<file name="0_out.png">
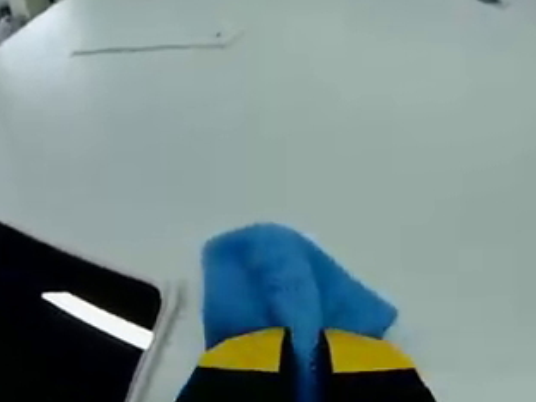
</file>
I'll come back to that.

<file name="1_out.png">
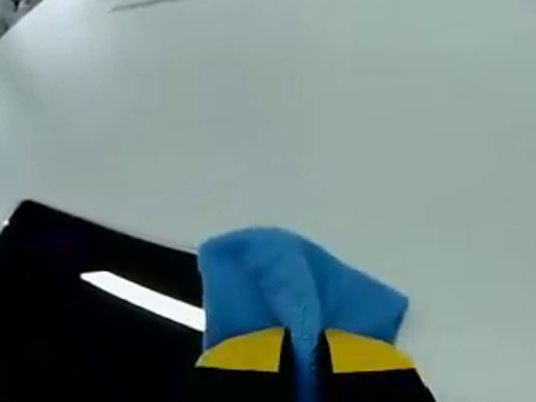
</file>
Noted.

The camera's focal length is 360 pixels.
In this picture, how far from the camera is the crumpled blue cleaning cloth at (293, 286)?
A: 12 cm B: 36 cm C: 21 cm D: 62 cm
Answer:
A: 12 cm
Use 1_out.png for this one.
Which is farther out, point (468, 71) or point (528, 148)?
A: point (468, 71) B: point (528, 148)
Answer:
A: point (468, 71)
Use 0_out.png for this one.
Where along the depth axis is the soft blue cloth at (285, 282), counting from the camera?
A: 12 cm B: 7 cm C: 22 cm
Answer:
A: 12 cm
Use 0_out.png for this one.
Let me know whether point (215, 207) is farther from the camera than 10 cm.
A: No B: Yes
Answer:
B: Yes
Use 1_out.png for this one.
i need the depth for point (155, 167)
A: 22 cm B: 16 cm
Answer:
A: 22 cm
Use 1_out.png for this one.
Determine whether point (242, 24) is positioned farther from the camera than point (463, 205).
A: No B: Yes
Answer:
B: Yes
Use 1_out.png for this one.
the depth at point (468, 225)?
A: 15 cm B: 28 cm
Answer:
A: 15 cm
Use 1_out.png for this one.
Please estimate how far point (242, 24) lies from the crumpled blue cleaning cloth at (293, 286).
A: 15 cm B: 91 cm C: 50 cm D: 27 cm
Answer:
D: 27 cm
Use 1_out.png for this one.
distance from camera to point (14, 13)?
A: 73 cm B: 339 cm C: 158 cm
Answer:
B: 339 cm
